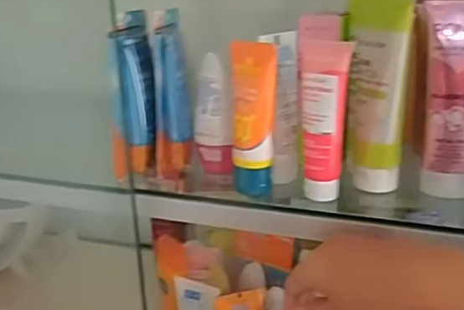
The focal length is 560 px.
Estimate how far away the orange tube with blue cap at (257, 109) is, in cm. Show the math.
Edge pixels: (253, 42), (253, 197)
Actual span: about 13.1 cm
Span in pixels = 197 - 42 = 155 px
Distance = focal length * actual span / span in pixels = 560 * 13.1 / 155 = 47.3 cm
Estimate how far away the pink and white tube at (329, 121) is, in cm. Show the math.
Edge pixels: (328, 40), (313, 201)
Actual span: about 13.0 cm
Span in pixels = sqrt((328 - 313)^2 + (201 - 40)^2) = 162 px
Distance = focal length * actual span / span in pixels = 560 * 13.0 / 162 = 44.9 cm
